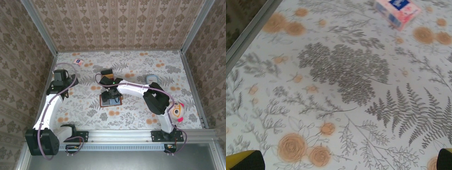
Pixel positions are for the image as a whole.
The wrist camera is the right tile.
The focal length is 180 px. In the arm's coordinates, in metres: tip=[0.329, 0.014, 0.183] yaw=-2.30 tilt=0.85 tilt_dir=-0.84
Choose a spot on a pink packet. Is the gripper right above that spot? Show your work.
Pink packet: pixel (397, 9)
Going straight down, the gripper lands at: (335, 162)
Offset right in the image ≈ 0.108 m
Offset up in the image ≈ 0.256 m
Image right, in the arm's axes = (cos(yaw), sin(yaw)) = (cos(-2.30), sin(-2.30)) = (-0.666, -0.746)
Image up, in the arm's axes = (-sin(yaw), cos(yaw)) = (0.746, -0.666)
Move = offset right × image right + offset up × image up = 0.108 × (-0.666, -0.746) + 0.256 × (0.746, -0.666) = (0.119, -0.251) m
Goal = tip + move = (0.329, 0.014) + (0.119, -0.251) = (0.448, -0.237) m
Length of the move = √(0.119² + (-0.251)²) = 0.278 m
Lined up (within 0.02 m)? 0.278 ≥ 0.02, so no
